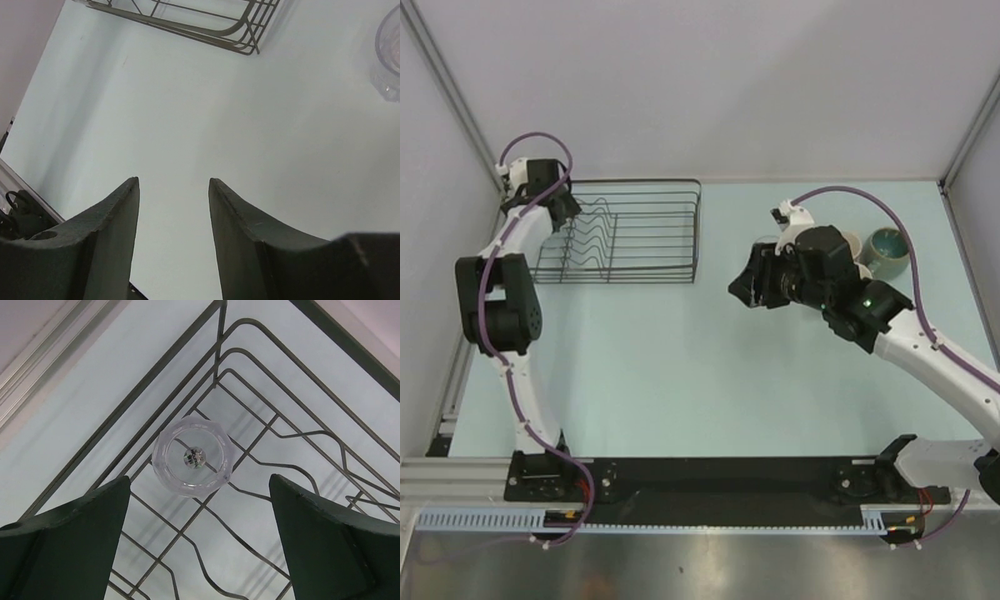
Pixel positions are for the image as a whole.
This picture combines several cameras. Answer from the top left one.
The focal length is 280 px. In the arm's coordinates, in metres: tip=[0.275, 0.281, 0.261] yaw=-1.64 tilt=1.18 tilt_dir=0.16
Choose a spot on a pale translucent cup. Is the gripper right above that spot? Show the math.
Pale translucent cup: at (389, 50)
Spot straight below the gripper: (266, 201)
Offset right in the picture ≈ 0.150 m
Offset up in the picture ≈ 0.161 m
Picture right, in the arm's axes = (cos(yaw), sin(yaw)) = (cos(-1.64), sin(-1.64)) = (-0.069, -0.998)
Picture up, in the arm's axes = (-sin(yaw), cos(yaw)) = (0.998, -0.069)
Move = offset right × picture right + offset up × picture up = 0.150 × (-0.069, -0.998) + 0.161 × (0.998, -0.069) = (0.150, -0.161) m
New position = tip + move = (0.275, 0.281) + (0.150, -0.161) = (0.425, 0.120) m
Length of the move = √(0.150² + (-0.161)²) = 0.220 m
Lined up (within 0.02 m)? 0.220 ≥ 0.02, so no
